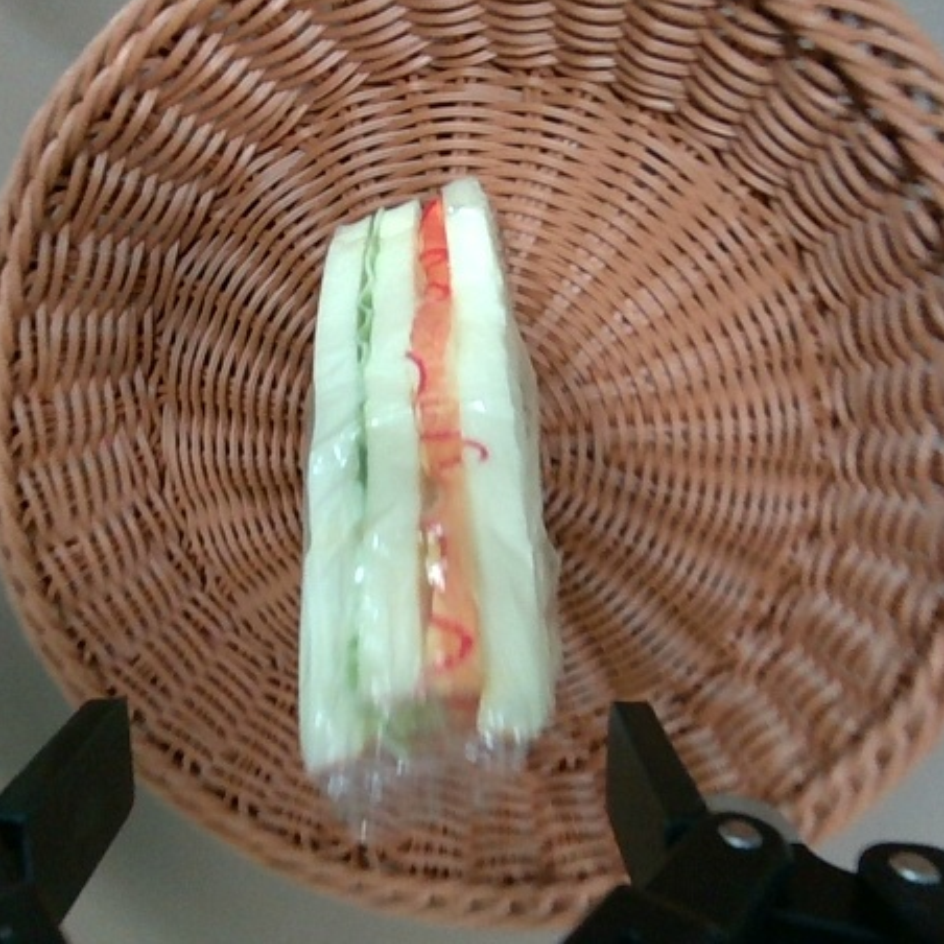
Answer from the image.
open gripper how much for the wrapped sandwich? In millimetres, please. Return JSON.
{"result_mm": 54}

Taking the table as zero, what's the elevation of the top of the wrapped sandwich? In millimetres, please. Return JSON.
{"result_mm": 128}

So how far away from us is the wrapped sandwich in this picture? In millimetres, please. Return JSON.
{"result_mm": 162}

